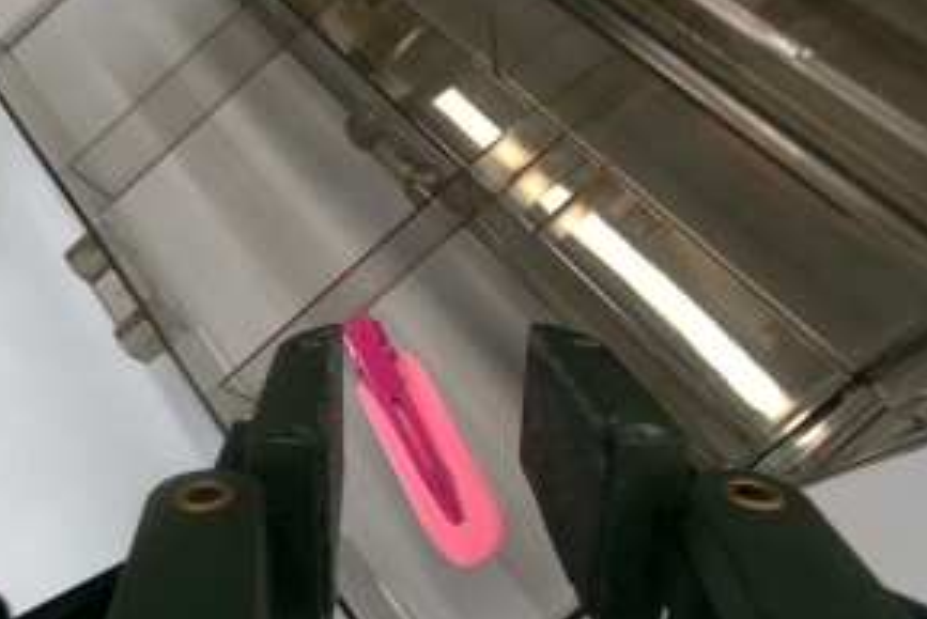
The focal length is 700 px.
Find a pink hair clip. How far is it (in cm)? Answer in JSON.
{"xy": [434, 466], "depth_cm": 13.2}
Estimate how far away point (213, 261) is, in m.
0.20
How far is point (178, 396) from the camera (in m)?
0.19
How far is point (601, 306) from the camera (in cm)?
17.3
